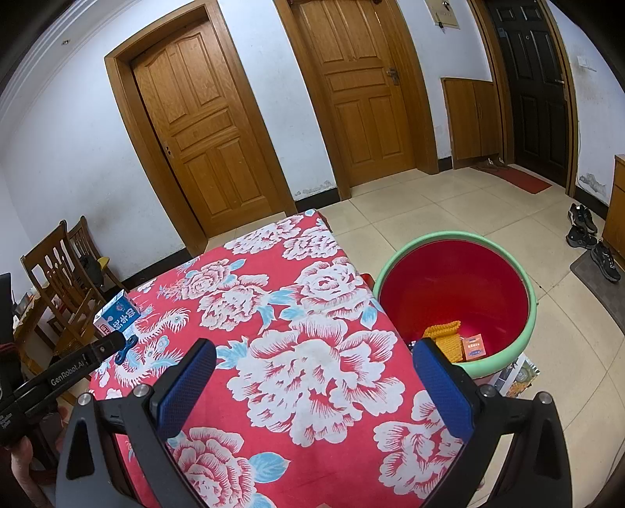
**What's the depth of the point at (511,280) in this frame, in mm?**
About 272 millimeters.

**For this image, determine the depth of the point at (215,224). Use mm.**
Somewhere near 2032 millimeters.

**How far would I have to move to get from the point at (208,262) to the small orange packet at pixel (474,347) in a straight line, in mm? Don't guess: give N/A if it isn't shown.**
Somewhere around 583 millimeters.

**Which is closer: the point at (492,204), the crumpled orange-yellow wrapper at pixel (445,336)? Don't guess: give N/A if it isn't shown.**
The crumpled orange-yellow wrapper at pixel (445,336) is closest.

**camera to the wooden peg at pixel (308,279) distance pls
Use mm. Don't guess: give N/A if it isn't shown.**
N/A

